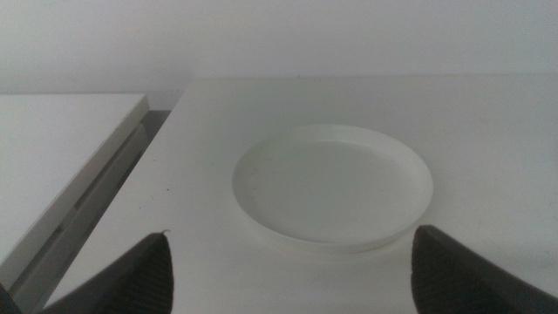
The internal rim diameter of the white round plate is 177 mm.
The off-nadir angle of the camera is 56°.
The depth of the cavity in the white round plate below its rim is 15 mm.
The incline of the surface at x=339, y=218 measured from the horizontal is 0°.
